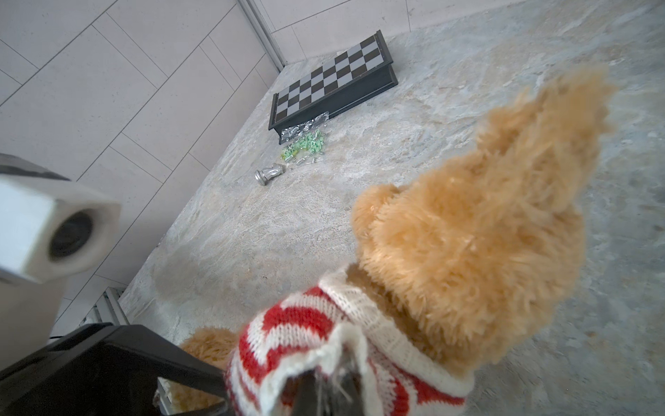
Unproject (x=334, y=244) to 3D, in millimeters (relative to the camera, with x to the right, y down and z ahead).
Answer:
(1, 47, 309)

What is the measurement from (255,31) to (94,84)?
1.361ft

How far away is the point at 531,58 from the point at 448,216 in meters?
0.368

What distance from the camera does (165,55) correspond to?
0.548m

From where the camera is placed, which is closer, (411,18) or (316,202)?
(316,202)

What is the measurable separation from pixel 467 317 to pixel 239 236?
1.247ft

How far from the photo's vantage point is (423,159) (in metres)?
0.320

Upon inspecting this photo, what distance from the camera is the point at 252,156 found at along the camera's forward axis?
0.530m

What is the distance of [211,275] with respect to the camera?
15.09 inches

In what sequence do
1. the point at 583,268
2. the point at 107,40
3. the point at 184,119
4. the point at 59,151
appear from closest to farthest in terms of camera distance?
the point at 583,268 → the point at 59,151 → the point at 107,40 → the point at 184,119

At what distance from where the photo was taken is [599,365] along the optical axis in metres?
0.164

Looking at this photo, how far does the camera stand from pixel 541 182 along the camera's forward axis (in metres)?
0.086

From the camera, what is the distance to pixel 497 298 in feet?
0.289

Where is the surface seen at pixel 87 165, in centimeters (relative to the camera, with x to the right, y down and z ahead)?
(-50.5, -8.2, 46.9)

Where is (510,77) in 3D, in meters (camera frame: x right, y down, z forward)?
(0.229, -0.156, 0.330)

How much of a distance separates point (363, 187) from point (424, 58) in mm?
261

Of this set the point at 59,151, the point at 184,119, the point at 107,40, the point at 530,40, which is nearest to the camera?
the point at 530,40

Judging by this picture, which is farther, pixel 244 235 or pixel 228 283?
pixel 244 235

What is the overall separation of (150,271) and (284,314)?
535mm

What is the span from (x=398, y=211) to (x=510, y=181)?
40 mm

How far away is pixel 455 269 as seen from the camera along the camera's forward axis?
0.287 feet

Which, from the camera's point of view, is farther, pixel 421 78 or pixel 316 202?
pixel 421 78

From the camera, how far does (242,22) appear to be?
26.14 inches
